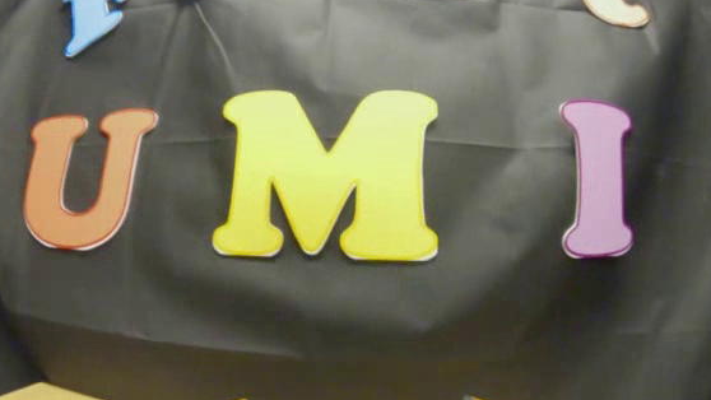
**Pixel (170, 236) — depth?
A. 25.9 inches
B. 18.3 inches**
A

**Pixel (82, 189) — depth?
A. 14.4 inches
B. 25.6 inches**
B

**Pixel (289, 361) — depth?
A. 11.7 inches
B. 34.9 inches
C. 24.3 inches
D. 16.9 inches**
C

